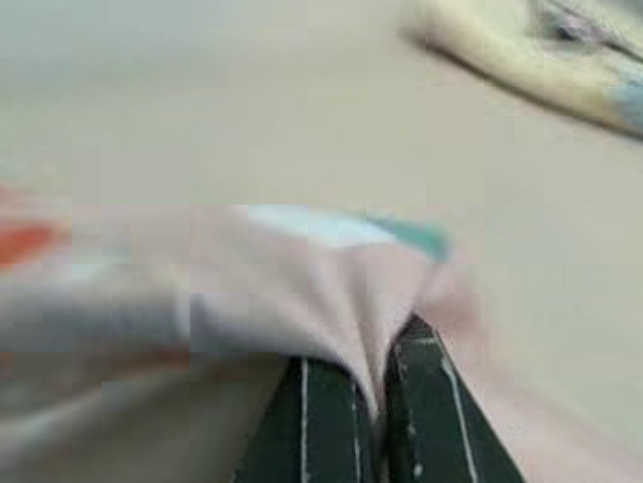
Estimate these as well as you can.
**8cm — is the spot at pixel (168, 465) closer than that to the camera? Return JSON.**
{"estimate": false}

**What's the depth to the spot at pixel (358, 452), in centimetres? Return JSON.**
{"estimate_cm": 7.7}

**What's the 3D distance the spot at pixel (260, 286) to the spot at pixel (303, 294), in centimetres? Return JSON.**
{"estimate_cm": 0.6}

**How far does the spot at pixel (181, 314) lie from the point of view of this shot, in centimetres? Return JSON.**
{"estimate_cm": 9.7}

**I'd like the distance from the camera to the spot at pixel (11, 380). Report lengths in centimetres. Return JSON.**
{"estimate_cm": 11.7}

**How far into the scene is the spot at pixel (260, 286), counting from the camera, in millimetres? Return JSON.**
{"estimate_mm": 96}

